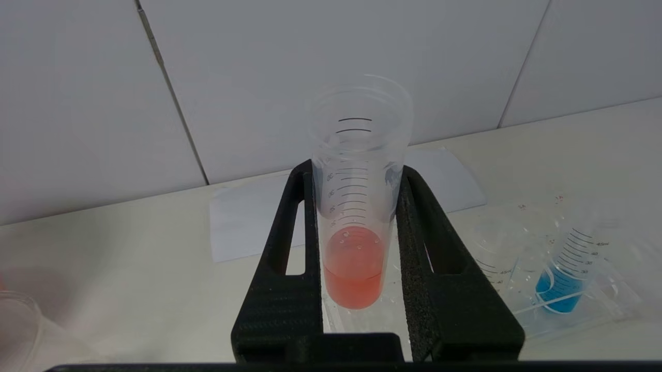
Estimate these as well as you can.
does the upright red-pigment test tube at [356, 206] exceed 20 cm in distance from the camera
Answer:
No
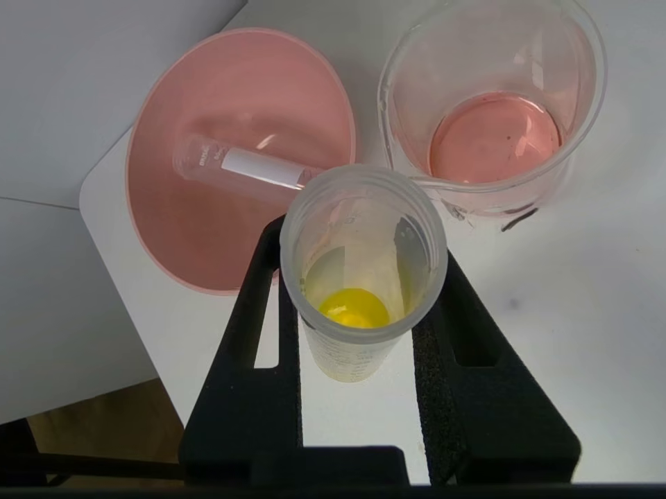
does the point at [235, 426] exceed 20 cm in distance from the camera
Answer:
No
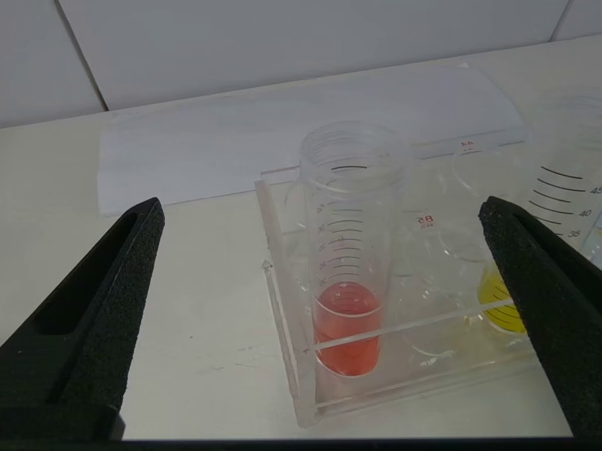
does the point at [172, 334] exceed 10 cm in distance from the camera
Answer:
Yes
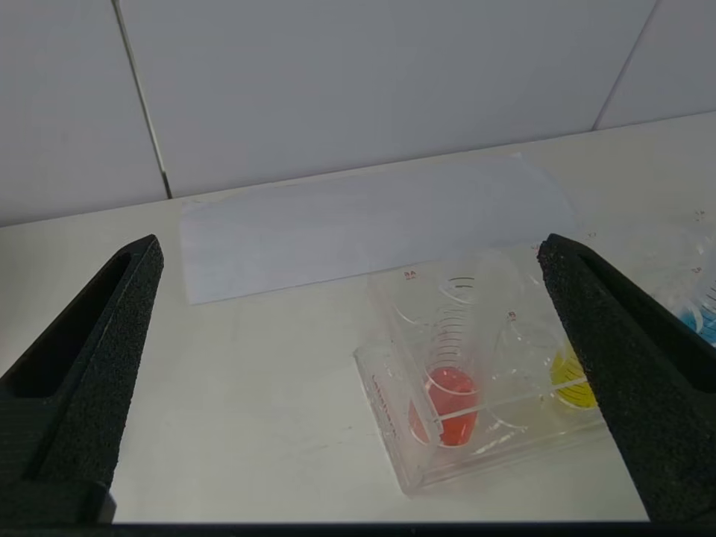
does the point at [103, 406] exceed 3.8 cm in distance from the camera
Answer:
Yes
